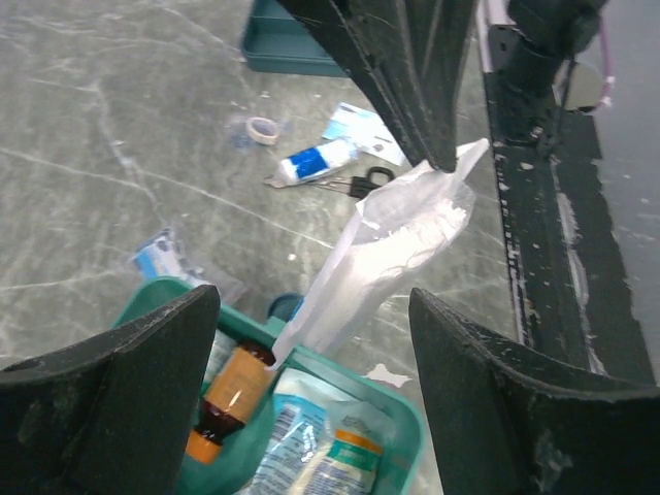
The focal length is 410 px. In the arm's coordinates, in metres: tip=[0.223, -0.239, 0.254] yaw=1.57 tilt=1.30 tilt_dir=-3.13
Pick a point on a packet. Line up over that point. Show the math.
Packet: pixel (392, 249)
Spot straight below the gripper: (332, 300)
Gap right in the image ≈ 0.021 m
Gap up in the image ≈ 0.016 m
Image right, in the arm's axes = (cos(yaw), sin(yaw)) = (cos(1.57), sin(1.57)) = (0.001, 1.000)
Image up, in the arm's axes = (-sin(yaw), cos(yaw)) = (-1.000, 0.001)
Move = gap right × image right + gap up × image up = 0.021 × (0.001, 1.000) + 0.016 × (-1.000, 0.001) = (-0.016, 0.021) m
Target = tip + move = (0.223, -0.239) + (-0.016, 0.021) = (0.207, -0.218) m
Distance to move = √((-0.016)² + 0.021²) = 0.026 m
Lined up before the move (within 0.02 m)? 0.026 ≥ 0.02, so no
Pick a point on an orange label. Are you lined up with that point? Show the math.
Orange label: pixel (232, 390)
Spot straight below the gripper: (332, 300)
Gap right in the image ≈ -0.088 m
Gap up in the image ≈ -0.014 m
Image right, in the arm's axes = (cos(yaw), sin(yaw)) = (cos(1.57), sin(1.57)) = (0.001, 1.000)
Image up, in the arm's axes = (-sin(yaw), cos(yaw)) = (-1.000, 0.001)
Move = gap right × image right + gap up × image up = -0.088 × (0.001, 1.000) + (-0.014) × (-1.000, 0.001) = (0.014, -0.088) m
Target = tip + move = (0.223, -0.239) + (0.014, -0.088) = (0.237, -0.327) m
Distance to move = √(0.014² + (-0.088)²) = 0.089 m
Lined up (within 0.02 m)? 0.089 ≥ 0.02, so no
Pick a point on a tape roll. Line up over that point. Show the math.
Tape roll: pixel (263, 128)
Spot straight below the gripper: (332, 300)
Gap right in the image ≈ -0.092 m
Gap up in the image ≈ 0.285 m
Image right, in the arm's axes = (cos(yaw), sin(yaw)) = (cos(1.57), sin(1.57)) = (0.001, 1.000)
Image up, in the arm's axes = (-sin(yaw), cos(yaw)) = (-1.000, 0.001)
Move = gap right × image right + gap up × image up = -0.092 × (0.001, 1.000) + 0.285 × (-1.000, 0.001) = (-0.285, -0.092) m
Target = tip + move = (0.223, -0.239) + (-0.285, -0.092) = (-0.062, -0.331) m
Distance to move = √((-0.285)² + (-0.092)²) = 0.299 m
Lined up before the move (within 0.02 m)? 0.299 ≥ 0.02, so no
